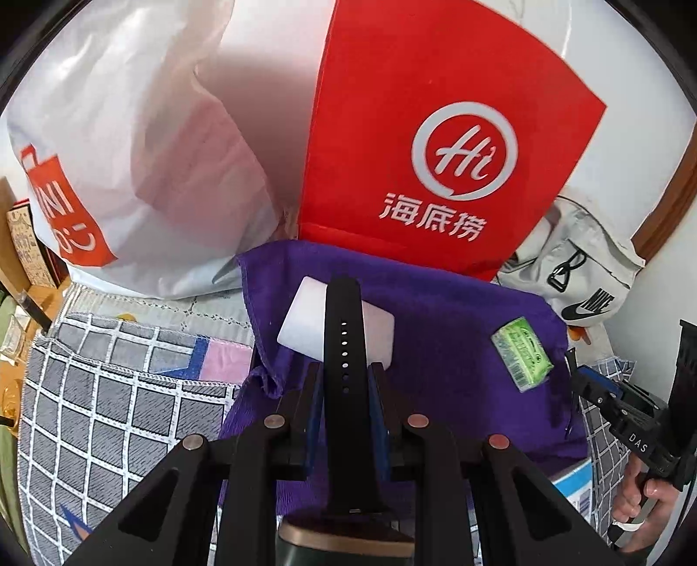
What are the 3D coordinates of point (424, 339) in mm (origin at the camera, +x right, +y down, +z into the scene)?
(76, 35, 243)

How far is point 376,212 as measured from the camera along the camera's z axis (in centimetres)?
21.3

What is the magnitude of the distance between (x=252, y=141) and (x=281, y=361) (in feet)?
0.76

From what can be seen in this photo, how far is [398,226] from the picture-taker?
0.22 metres

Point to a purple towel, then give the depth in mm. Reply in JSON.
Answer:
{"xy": [436, 348], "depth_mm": 240}

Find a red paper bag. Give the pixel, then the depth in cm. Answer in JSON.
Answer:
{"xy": [436, 131], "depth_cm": 14.8}

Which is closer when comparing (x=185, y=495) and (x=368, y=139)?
(x=185, y=495)

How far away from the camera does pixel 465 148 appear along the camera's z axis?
15.5cm

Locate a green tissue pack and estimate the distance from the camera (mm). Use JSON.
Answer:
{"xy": [523, 357], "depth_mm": 229}

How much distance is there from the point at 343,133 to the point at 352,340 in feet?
0.45

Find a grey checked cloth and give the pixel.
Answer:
(109, 414)

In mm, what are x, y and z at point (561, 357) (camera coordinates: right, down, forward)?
(259, 66, 237)

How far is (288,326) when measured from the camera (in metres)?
0.18

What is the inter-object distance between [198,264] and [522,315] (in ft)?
1.11

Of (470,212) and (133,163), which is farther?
(470,212)

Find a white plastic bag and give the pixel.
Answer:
[109,153]

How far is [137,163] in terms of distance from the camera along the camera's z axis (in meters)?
0.08

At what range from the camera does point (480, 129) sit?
0.14 meters

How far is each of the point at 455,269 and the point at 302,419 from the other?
0.768 feet

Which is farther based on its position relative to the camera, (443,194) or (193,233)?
(443,194)

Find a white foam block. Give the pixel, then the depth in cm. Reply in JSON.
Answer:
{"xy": [301, 322], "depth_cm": 17.9}

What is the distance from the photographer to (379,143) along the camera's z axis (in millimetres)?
161

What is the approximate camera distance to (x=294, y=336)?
17.9 cm
